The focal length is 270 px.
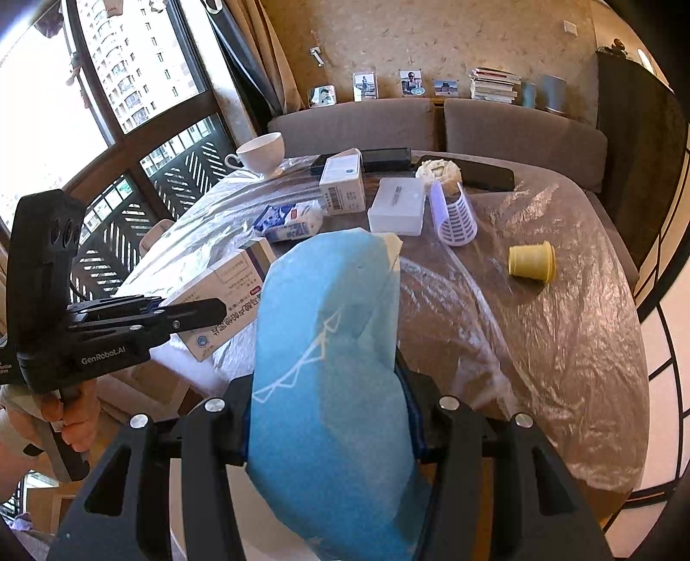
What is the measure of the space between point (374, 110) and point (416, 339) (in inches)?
49.68

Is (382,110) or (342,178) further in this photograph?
(382,110)

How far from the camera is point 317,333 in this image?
0.074 meters

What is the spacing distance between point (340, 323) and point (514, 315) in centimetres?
18.5

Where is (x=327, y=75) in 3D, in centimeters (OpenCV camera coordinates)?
(-4.8, -127.5, 117.8)

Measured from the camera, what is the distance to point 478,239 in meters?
0.241

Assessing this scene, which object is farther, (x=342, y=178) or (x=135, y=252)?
(x=135, y=252)

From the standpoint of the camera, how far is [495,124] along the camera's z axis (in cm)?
89.1

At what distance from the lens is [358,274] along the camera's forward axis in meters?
0.084

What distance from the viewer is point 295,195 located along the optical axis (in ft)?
1.266

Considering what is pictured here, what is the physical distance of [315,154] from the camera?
1.338 meters

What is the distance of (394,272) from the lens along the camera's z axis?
0.092 meters

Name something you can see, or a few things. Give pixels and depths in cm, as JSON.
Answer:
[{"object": "yellow cap", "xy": [530, 260], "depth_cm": 18.2}, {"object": "blue paper cup", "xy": [328, 366], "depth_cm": 7.0}]

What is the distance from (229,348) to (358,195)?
0.707 ft

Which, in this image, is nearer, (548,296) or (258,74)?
(548,296)

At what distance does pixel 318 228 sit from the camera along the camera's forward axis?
0.987 feet

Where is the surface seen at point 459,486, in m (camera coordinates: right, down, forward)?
(0.028, 0.043, 0.043)

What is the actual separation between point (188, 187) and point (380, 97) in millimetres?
1216
